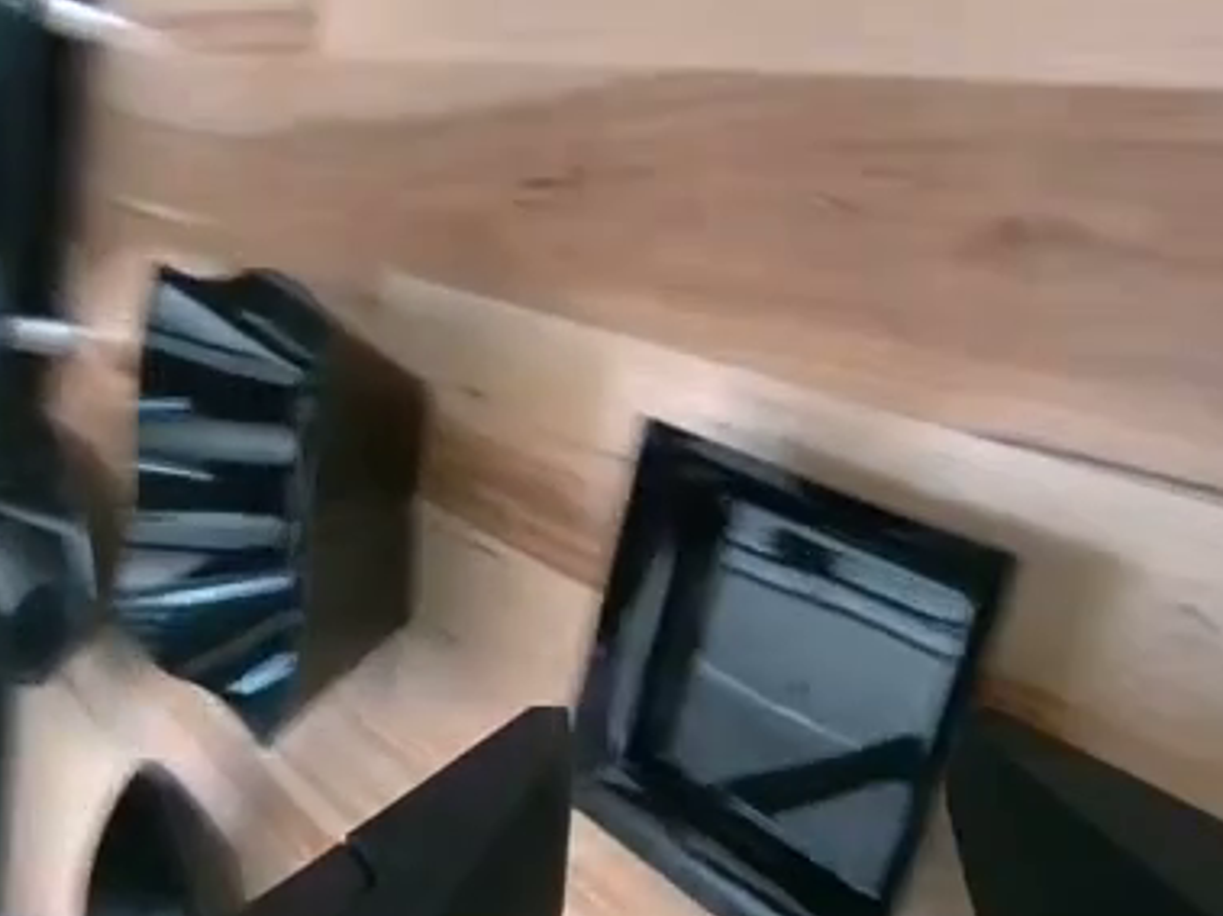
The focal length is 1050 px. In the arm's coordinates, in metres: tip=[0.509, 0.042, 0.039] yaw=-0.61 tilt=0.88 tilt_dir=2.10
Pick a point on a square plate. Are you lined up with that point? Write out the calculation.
Square plate: at (792, 701)
Where the gripper would land if lowered straight down: (983, 701)
Error right in the image ≈ -0.024 m
Error up in the image ≈ -0.002 m
Image right, in the arm's axes = (cos(yaw), sin(yaw)) = (cos(-0.61), sin(-0.61)) = (0.820, -0.573)
Image up, in the arm's axes = (-sin(yaw), cos(yaw)) = (0.573, 0.820)
Move = error right × image right + error up × image up = -0.024 × (0.820, -0.573) + (-0.002) × (0.573, 0.820) = (-0.021, 0.012) m
Goal = tip + move = (0.509, 0.042) + (-0.021, 0.012) = (0.488, 0.054) m
Distance to move = √((-0.021)² + 0.012²) = 0.024 m
Lined up (within 0.02 m)? 0.024 ≥ 0.02, so no
